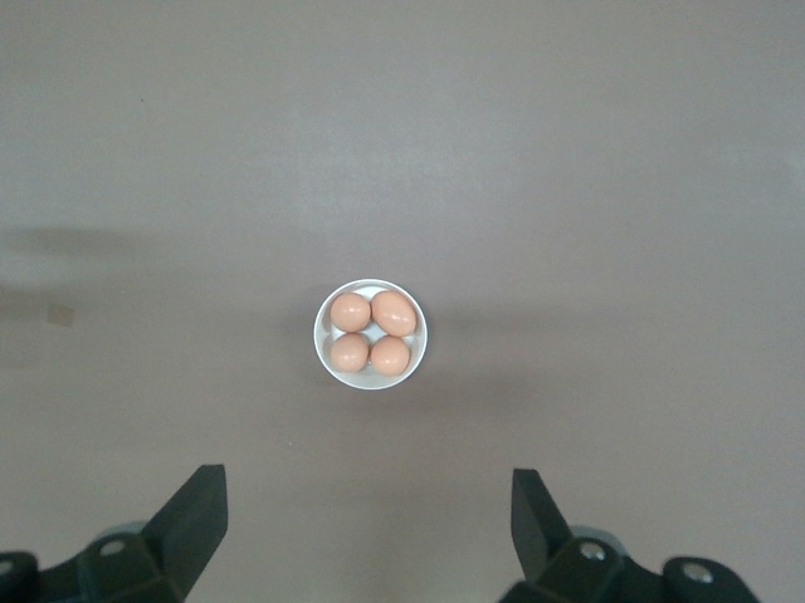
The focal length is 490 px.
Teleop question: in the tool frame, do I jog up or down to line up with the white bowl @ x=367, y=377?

down

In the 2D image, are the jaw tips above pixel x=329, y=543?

yes

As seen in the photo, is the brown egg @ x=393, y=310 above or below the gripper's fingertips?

above

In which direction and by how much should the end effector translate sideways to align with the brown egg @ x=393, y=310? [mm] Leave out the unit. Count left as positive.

-1

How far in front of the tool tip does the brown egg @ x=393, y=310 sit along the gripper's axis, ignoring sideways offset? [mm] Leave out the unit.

351

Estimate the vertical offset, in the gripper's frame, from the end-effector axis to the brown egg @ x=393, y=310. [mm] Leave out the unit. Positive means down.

-11

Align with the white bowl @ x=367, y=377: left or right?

left

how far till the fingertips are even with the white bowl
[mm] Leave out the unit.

353

